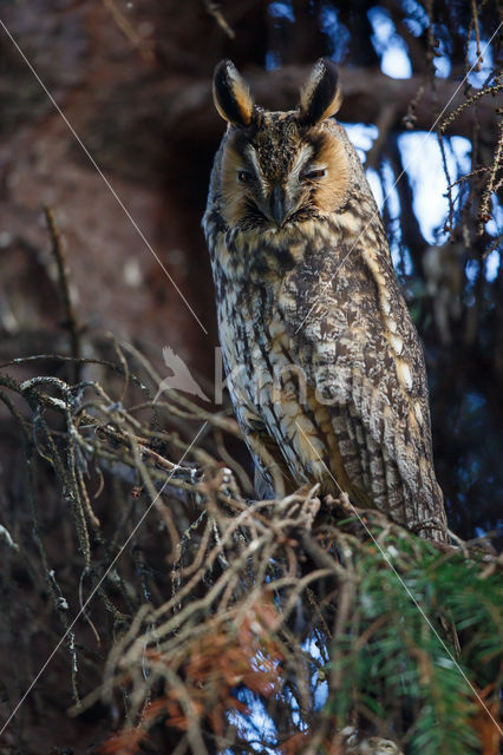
Q1. depth of the long-eared owl at [317, 310]
Report lengths in cm. Return JSON.
A1. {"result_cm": 59.8}

Q2. Let's figure out how wide the long-eared owl at [317, 310] is. Report lengths in cm. Return JSON.
A2. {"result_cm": 11.8}

